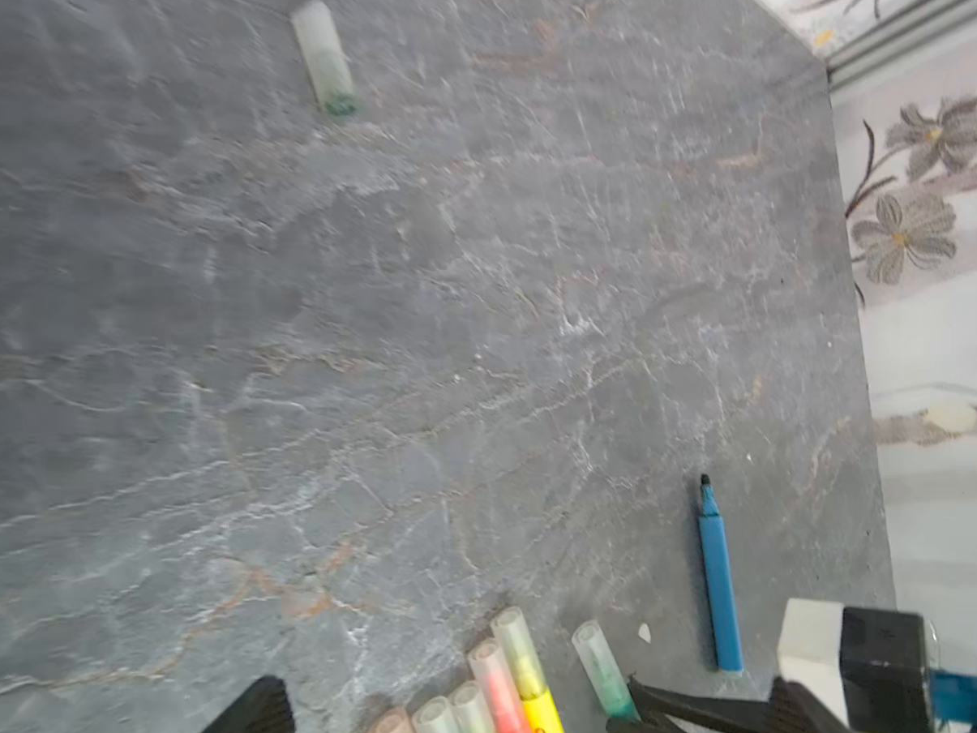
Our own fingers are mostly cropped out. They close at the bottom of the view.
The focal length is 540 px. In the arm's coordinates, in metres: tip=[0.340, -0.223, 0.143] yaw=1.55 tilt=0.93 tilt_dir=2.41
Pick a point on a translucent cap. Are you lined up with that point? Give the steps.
Translucent cap: pixel (474, 722)
Where the gripper would land if lowered vertically: (278, 607)
Error right in the image ≈ 0.075 m
Error up in the image ≈ -0.048 m
Image right, in the arm's axes = (cos(yaw), sin(yaw)) = (cos(1.55), sin(1.55)) = (0.021, 1.000)
Image up, in the arm's axes = (-sin(yaw), cos(yaw)) = (-1.000, 0.021)
Move = error right × image right + error up × image up = 0.075 × (0.021, 1.000) + (-0.048) × (-1.000, 0.021) = (0.050, 0.074) m
New position = tip + move = (0.340, -0.223) + (0.050, 0.074) = (0.390, -0.149) m
Length of the move = √(0.050² + 0.074²) = 0.089 m
Lined up (within 0.02 m)? 0.089 ≥ 0.02, so no
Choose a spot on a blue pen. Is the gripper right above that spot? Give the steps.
Blue pen: pixel (712, 526)
Where the gripper would land if lowered vertically: (278, 607)
Error right in the image ≈ 0.257 m
Error up in the image ≈ 0.019 m
Image right, in the arm's axes = (cos(yaw), sin(yaw)) = (cos(1.55), sin(1.55)) = (0.021, 1.000)
Image up, in the arm's axes = (-sin(yaw), cos(yaw)) = (-1.000, 0.021)
Move = error right × image right + error up × image up = 0.257 × (0.021, 1.000) + 0.019 × (-1.000, 0.021) = (-0.014, 0.257) m
New position = tip + move = (0.340, -0.223) + (-0.014, 0.257) = (0.326, 0.034) m
Length of the move = √((-0.014)² + 0.257²) = 0.257 m
Lined up (within 0.02 m)? 0.257 ≥ 0.02, so no
